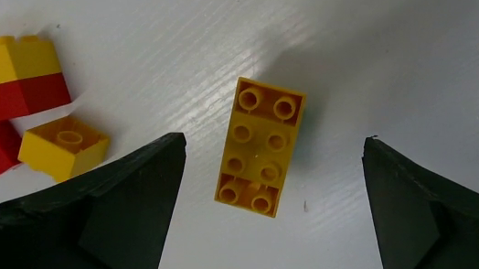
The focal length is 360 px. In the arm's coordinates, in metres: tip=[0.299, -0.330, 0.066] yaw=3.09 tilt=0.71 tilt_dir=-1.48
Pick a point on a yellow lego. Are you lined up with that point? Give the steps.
Yellow lego: pixel (266, 114)
Spot straight below the gripper: (275, 139)
Gap right in the picture ≈ -0.005 m
Gap up in the picture ≈ 0.011 m
Picture right, in the arm's axes = (cos(yaw), sin(yaw)) = (cos(3.09), sin(3.09)) = (-0.999, 0.052)
Picture up, in the arm's axes = (-sin(yaw), cos(yaw)) = (-0.052, -0.999)
Move = gap right * picture right + gap up * picture up = -0.005 * (-0.999, 0.052) + 0.011 * (-0.052, -0.999) = (0.004, -0.011) m
New position = tip + move = (0.299, -0.330) + (0.004, -0.011) = (0.303, -0.341) m
Length of the move = sqrt(0.004^2 + (-0.011)^2) = 0.012 m
Lined up (within 0.02 m)? 0.012 < 0.02, so yes
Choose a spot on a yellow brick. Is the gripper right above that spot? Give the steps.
Yellow brick: pixel (26, 58)
Spot straight below the gripper: (275, 139)
Gap right in the picture ≈ -0.141 m
Gap up in the picture ≈ 0.033 m
Picture right, in the arm's axes = (cos(yaw), sin(yaw)) = (cos(3.09), sin(3.09)) = (-0.999, 0.052)
Picture up, in the arm's axes = (-sin(yaw), cos(yaw)) = (-0.052, -0.999)
Move = gap right * picture right + gap up * picture up = -0.141 * (-0.999, 0.052) + 0.033 * (-0.052, -0.999) = (0.139, -0.040) m
New position = tip + move = (0.299, -0.330) + (0.139, -0.040) = (0.438, -0.370) m
Length of the move = sqrt(0.139^2 + (-0.040)^2) = 0.145 m
Lined up (within 0.02 m)? 0.145 >= 0.02, so no
